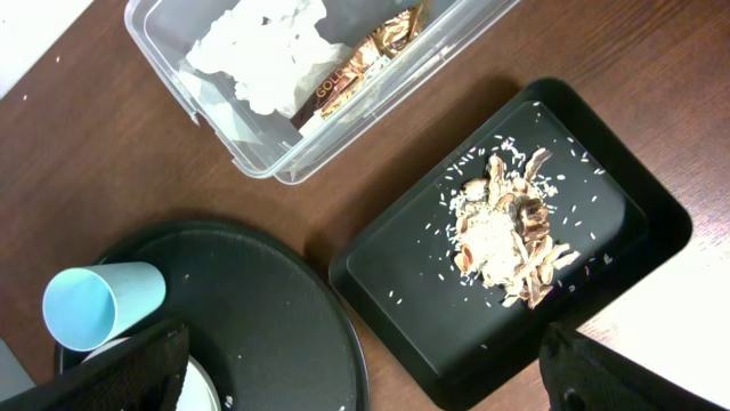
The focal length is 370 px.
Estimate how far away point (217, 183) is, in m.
0.404
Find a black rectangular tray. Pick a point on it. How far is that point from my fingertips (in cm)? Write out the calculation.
Where the fingertips would meet: pixel (360, 340), depth ~ 9.5 cm
Black rectangular tray: pixel (462, 341), depth ~ 36.8 cm
Ahead = object depth - fingertip depth = 36.8 - 9.5 = 27.3 cm
Right of the fingertips ~ 10.1 cm
Down from the fingertips ~ 10.2 cm
Total distance = sqrt(ahead**2 + right**2 + down**2) = sqrt(27.3**2 + 10.1**2 + 10.2**2) = 30.8 cm
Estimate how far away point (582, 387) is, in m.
0.077
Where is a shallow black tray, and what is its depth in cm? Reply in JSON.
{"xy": [275, 346], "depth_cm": 39.6}
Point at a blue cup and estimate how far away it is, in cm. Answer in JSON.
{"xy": [99, 297], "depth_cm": 37.1}
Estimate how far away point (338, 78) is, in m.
0.335
